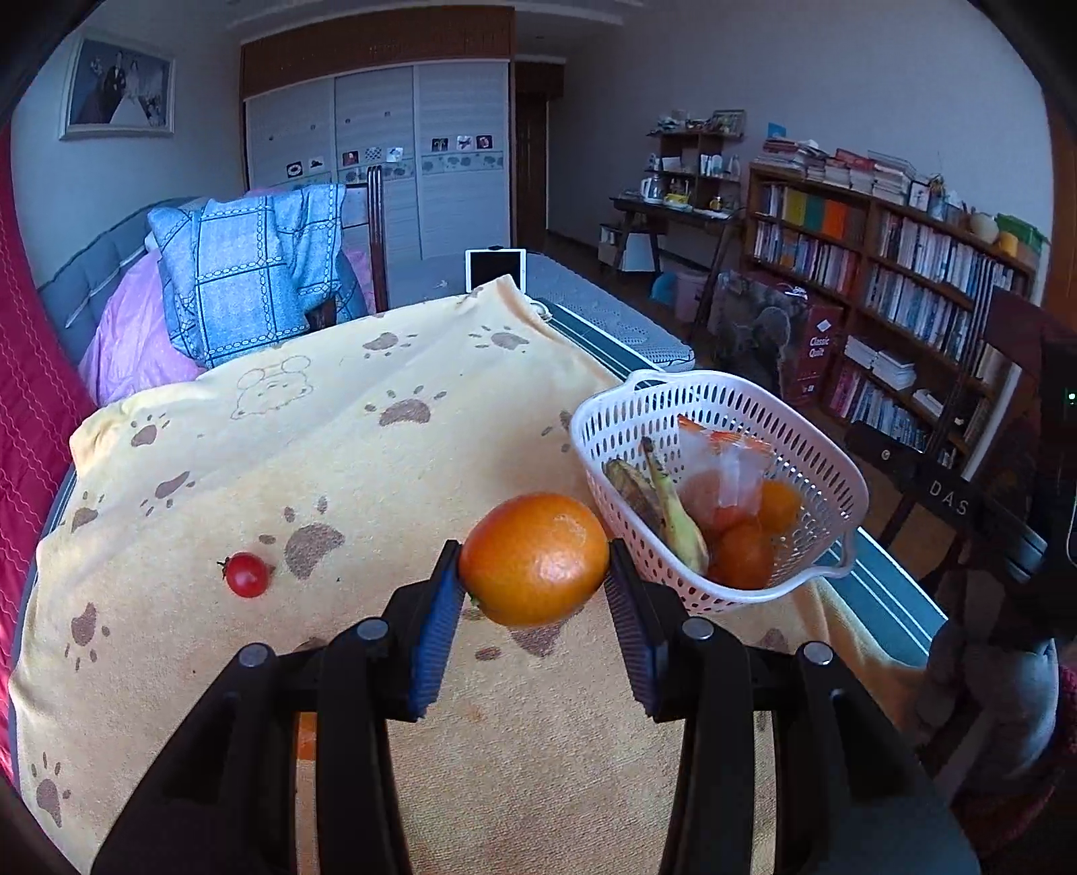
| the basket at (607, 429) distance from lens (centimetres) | 27.1 |
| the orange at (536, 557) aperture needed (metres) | 0.038 |
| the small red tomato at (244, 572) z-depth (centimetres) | 20.1 |
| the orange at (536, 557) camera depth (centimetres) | 9.8 |
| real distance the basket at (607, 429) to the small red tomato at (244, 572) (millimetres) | 253 |
